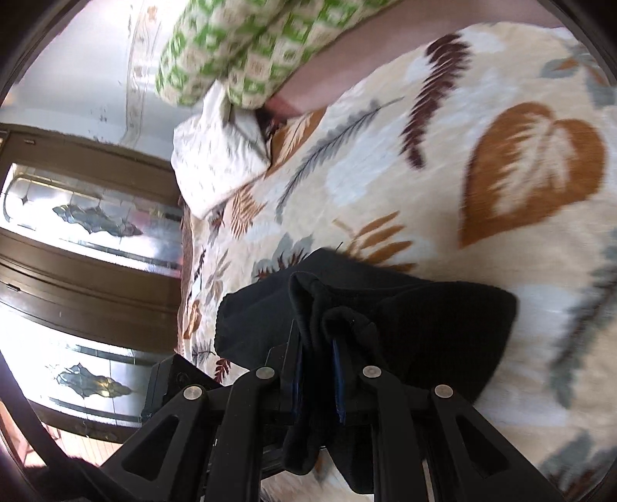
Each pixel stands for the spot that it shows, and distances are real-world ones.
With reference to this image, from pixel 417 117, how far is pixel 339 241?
164mm

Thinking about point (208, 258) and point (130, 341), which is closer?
point (208, 258)

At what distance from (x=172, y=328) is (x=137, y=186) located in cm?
75.9

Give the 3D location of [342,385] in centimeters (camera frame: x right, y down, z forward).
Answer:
(1.0, 4.2, 7.5)

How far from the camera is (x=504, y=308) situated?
11.4 centimetres

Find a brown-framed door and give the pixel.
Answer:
(89, 232)

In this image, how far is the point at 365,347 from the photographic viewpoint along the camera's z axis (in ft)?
0.323

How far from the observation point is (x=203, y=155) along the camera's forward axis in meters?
0.446

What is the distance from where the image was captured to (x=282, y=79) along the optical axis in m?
0.289

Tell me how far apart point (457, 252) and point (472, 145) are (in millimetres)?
96

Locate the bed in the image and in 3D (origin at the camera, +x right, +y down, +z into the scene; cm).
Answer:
[386,174], at (7.2, -9.1, 21.9)

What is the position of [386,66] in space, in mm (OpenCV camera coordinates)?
(102, -282, 237)

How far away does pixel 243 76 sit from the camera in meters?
0.269

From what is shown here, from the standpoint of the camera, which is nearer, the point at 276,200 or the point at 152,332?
the point at 276,200

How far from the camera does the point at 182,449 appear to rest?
0.041 meters

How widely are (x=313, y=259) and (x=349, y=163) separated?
12.5 cm

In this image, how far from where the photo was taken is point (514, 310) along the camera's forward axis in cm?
11.0

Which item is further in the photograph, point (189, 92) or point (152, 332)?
point (152, 332)

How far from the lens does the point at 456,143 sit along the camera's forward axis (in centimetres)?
16.1
